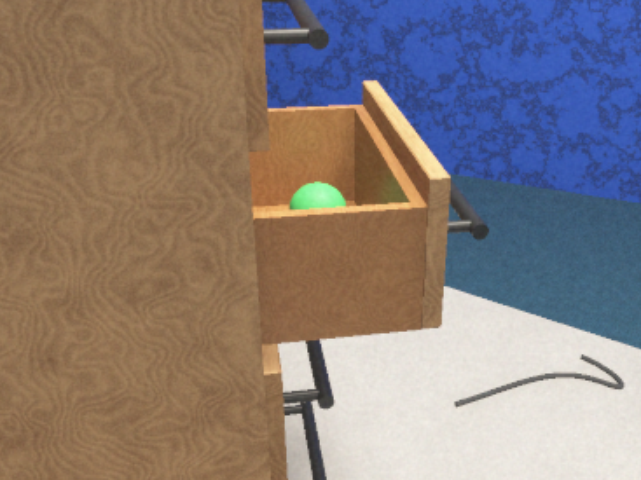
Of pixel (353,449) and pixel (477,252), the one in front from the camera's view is pixel (353,449).
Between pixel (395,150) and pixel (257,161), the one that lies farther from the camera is pixel (257,161).
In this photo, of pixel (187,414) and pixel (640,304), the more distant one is pixel (640,304).
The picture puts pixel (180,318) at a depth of forty centimetres.
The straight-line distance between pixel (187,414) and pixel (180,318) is six centimetres.
